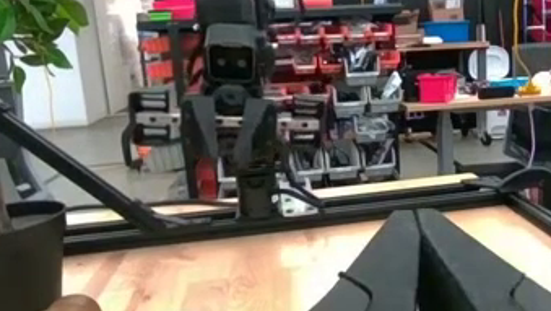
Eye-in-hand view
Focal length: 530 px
Is the distance from the camera to the point at <249, 26> smaller than the distance from the camera to the point at <449, 93>?

Yes

The point at <387, 113> is less than 300 cm from camera, true?

Yes

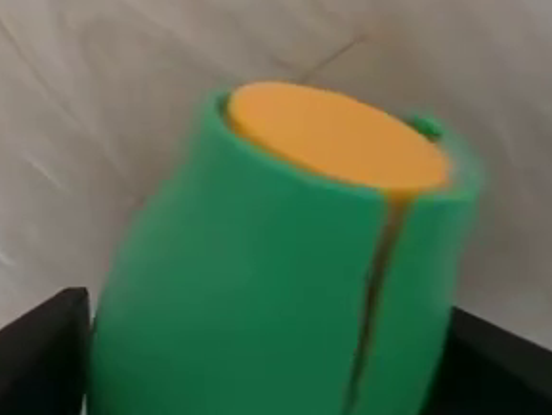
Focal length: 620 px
Is the distance from the camera to the point at <451, 131> smaller than the distance from the camera to the point at <335, 211>?

No

The point at <67, 21> is less than 20 cm from camera, true?

Yes

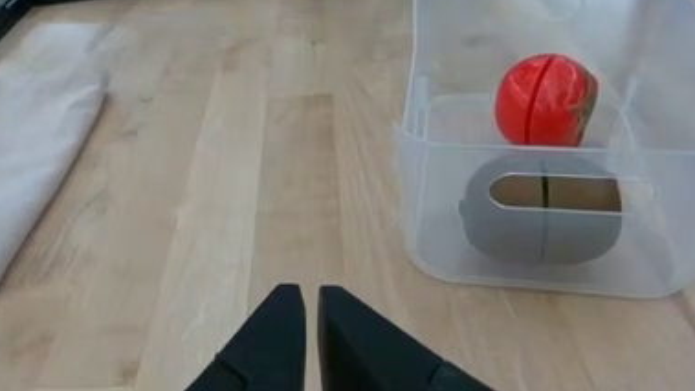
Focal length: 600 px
Is the distance from the camera to the point at <321, 235> smaller than the distance from the camera to the point at <327, 41>?

Yes

The point at <70, 177> is less than 30 cm from camera, true?

No

